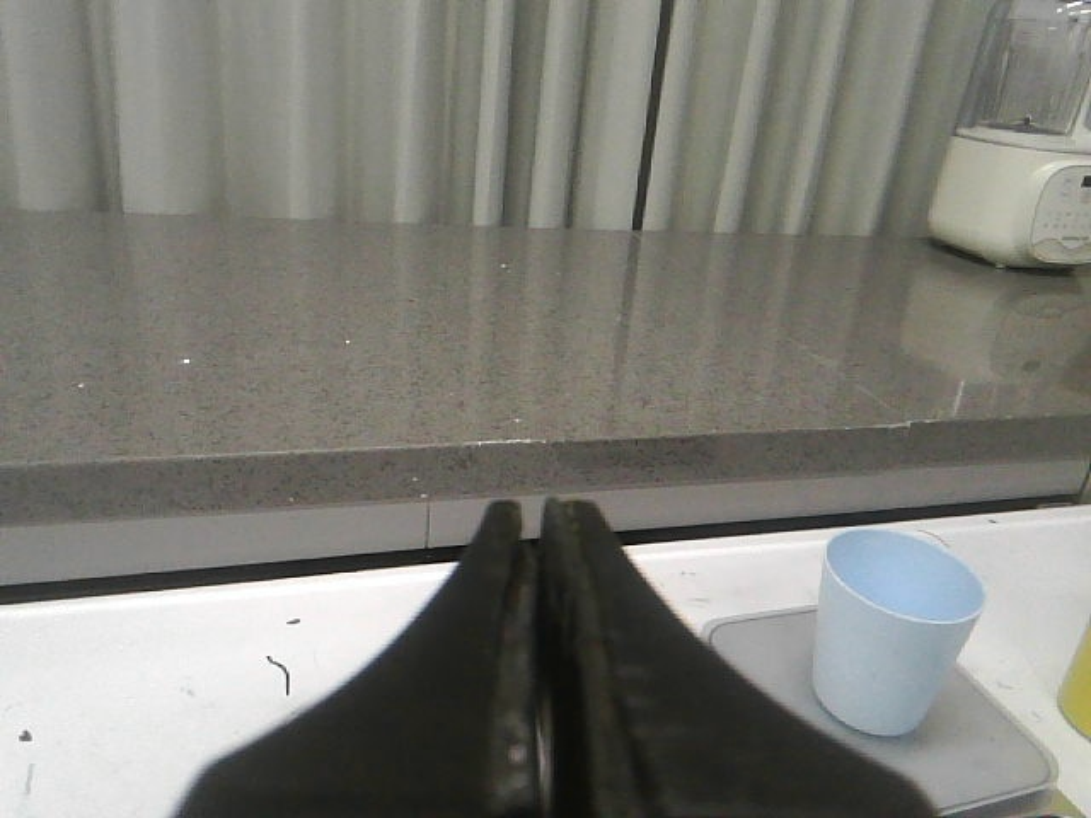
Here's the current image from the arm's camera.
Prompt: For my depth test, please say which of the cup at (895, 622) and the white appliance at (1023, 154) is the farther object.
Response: white appliance

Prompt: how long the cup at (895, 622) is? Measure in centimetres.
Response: 10.1

